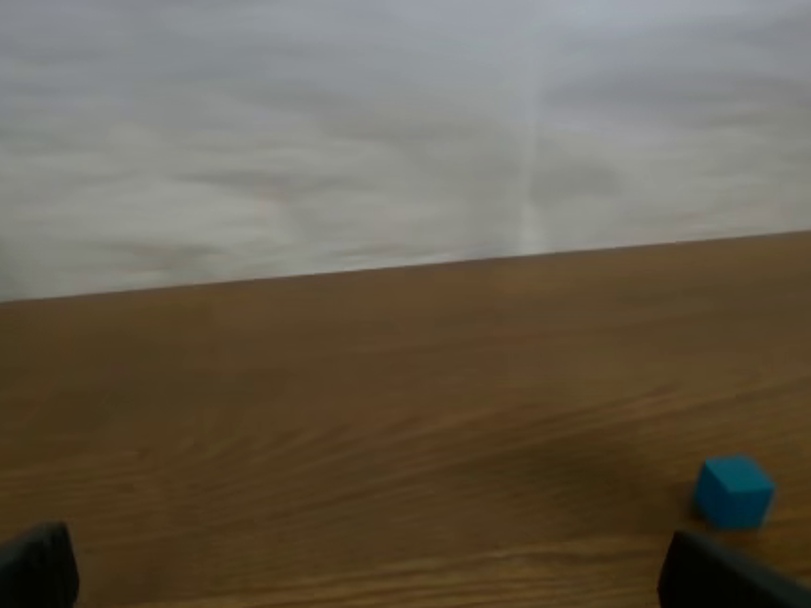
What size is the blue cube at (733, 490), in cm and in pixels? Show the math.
True size ~ 3.8 cm
Opposite edges: (733, 456), (733, 529)
Apparent size = 529 - 456 = 73 px
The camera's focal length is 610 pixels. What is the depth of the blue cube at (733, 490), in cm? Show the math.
Depth = focal length * true size / apparent size = 610 * 3.8 / 73 = 31.8 cm
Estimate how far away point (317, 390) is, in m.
0.451
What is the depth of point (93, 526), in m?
0.341
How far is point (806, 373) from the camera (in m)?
0.443
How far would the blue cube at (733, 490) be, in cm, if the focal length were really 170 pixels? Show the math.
Depth = focal length * true size / apparent size = 170 * 3.8 / 73 = 8.8 cm
